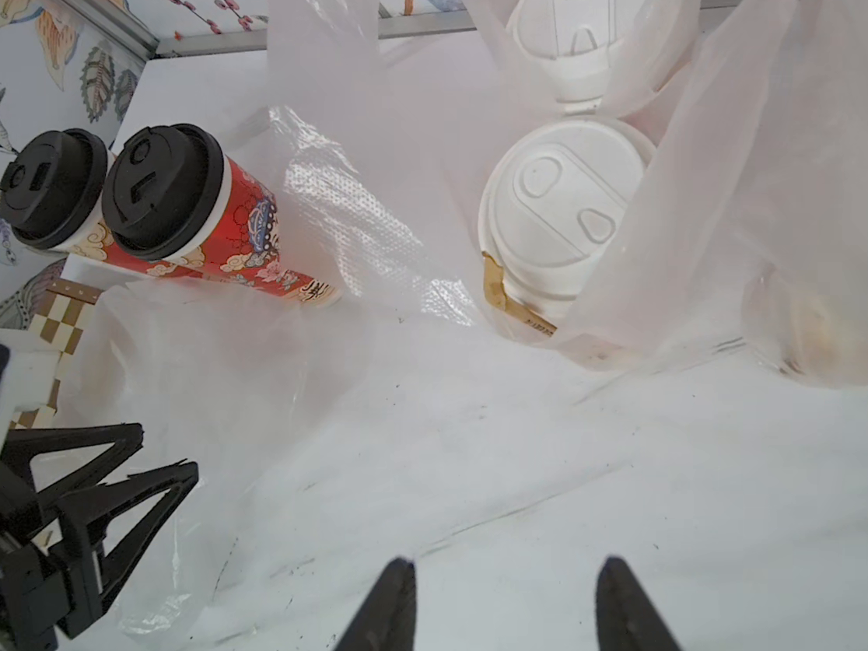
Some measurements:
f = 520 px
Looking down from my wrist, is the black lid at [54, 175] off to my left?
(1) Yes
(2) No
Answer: (1)
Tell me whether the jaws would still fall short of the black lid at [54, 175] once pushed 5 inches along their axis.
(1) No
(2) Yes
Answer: (2)
